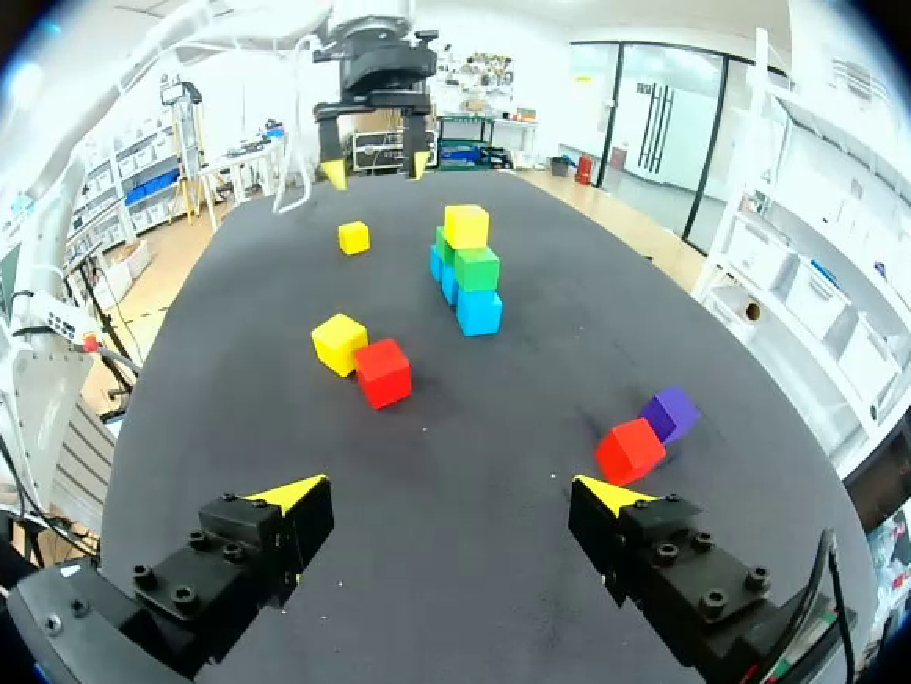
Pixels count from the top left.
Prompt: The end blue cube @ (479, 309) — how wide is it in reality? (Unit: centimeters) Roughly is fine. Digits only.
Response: 4

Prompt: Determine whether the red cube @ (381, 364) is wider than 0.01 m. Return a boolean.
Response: true

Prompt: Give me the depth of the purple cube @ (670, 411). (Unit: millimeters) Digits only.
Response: 196

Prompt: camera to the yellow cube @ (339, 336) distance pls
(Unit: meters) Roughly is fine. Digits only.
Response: 0.22

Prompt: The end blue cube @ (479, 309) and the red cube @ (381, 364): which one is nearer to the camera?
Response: red cube

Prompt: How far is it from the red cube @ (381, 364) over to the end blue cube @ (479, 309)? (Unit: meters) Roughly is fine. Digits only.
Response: 0.10

